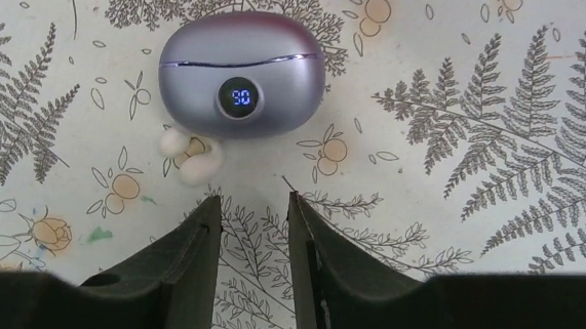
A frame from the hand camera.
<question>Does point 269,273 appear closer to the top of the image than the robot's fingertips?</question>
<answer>No.</answer>
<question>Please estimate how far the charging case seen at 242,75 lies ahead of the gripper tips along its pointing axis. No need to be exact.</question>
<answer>It's 3 cm.</answer>
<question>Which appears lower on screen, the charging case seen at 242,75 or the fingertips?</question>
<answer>In the frame, the fingertips appear lower than the charging case seen at 242,75.</answer>
